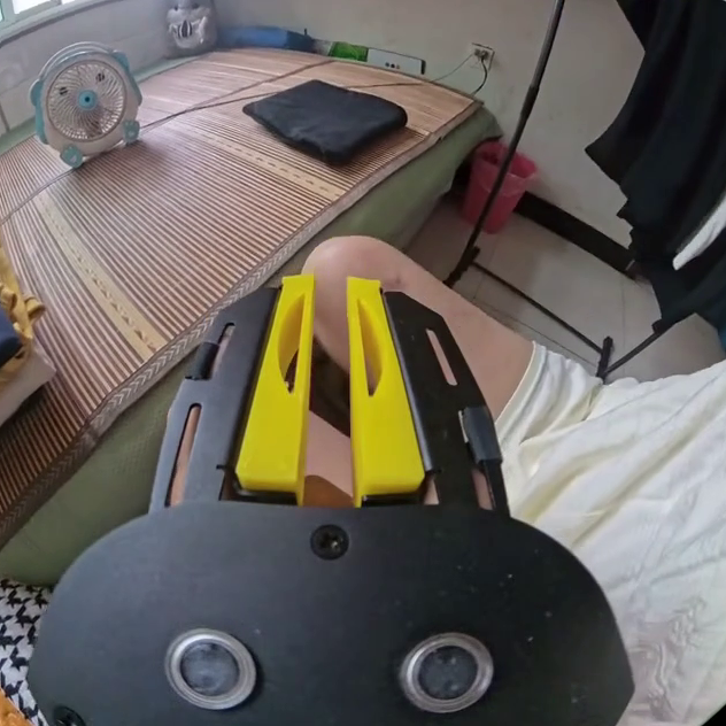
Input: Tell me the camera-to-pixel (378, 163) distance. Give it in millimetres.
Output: about 643mm
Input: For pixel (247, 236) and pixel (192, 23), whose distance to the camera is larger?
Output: pixel (192, 23)
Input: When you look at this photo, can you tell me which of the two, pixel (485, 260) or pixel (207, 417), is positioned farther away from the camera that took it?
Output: pixel (485, 260)
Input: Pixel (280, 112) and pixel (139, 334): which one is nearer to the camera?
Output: pixel (139, 334)
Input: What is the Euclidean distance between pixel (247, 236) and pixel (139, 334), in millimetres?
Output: about 248mm
